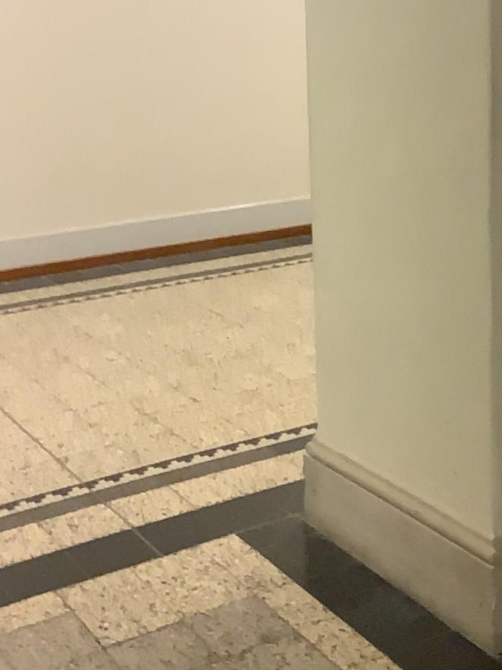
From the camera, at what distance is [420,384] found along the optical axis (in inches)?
117

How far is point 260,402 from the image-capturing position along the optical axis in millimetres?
4360

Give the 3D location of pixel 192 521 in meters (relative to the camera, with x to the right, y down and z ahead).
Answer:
(-0.16, 0.52, 3.53)

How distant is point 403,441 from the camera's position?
3.08m

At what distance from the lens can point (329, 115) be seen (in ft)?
9.95

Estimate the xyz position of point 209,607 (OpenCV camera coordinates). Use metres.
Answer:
(-0.10, 0.66, 3.06)

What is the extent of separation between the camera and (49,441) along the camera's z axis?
416 cm

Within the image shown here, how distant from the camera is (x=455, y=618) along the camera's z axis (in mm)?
2915

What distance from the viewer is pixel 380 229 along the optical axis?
2992mm

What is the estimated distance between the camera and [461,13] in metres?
2.55

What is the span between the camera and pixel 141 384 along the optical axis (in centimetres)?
458
